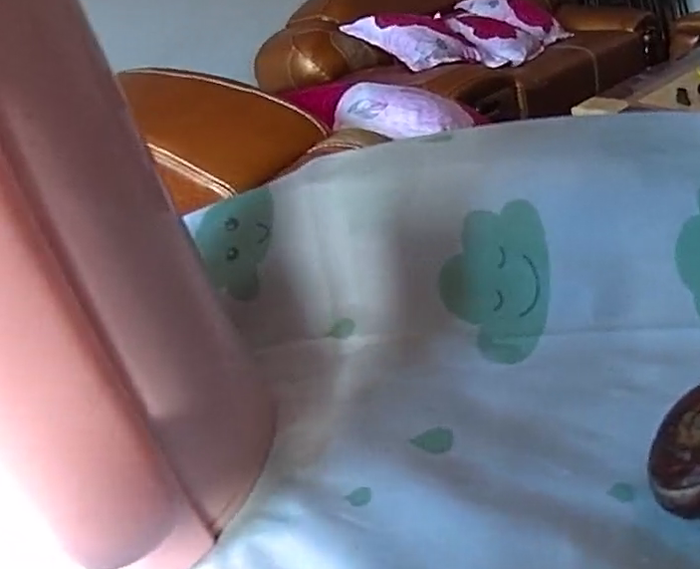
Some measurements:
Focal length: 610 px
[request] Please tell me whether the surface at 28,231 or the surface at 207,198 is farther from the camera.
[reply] The farther one is the surface at 207,198.
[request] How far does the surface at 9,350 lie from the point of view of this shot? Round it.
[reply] The depth is 5 inches.
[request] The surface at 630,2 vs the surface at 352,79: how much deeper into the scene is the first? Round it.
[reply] Estimated 42 inches.
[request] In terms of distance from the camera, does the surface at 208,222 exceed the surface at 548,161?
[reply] Yes.
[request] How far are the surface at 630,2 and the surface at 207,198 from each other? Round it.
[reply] Roughly 137 inches in a straight line.
